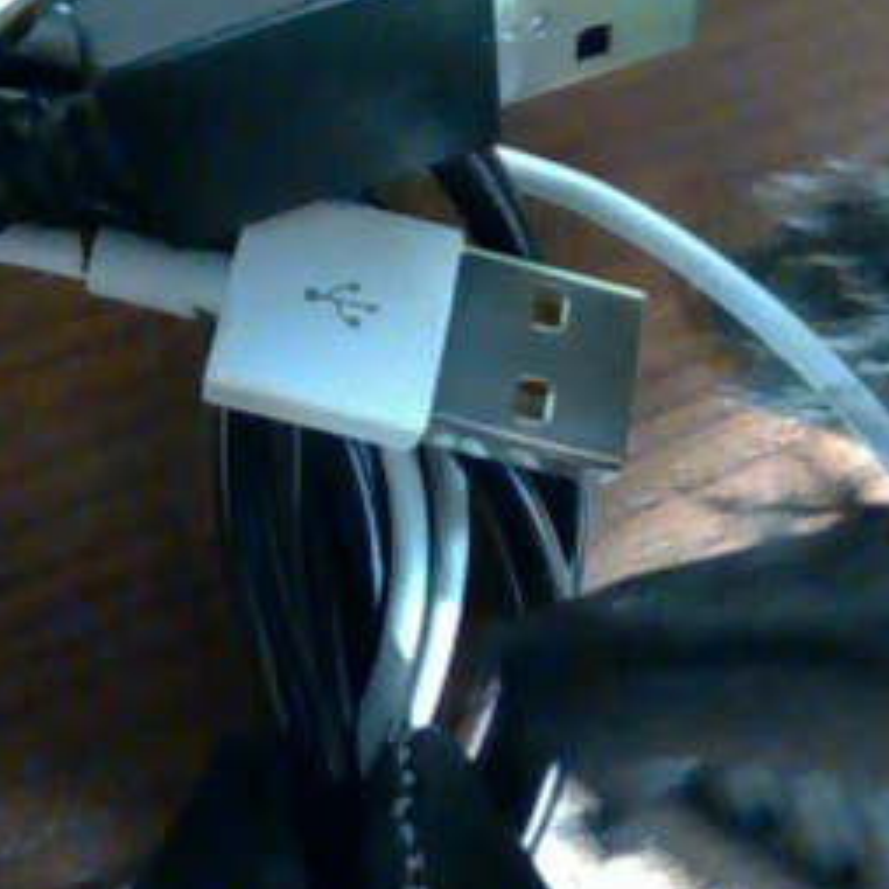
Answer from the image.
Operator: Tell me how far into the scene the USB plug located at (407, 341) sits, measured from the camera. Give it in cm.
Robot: 7.5 centimeters.
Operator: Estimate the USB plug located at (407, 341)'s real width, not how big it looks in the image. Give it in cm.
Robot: 1.5 centimeters.
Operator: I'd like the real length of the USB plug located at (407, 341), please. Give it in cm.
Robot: 2.8 centimeters.
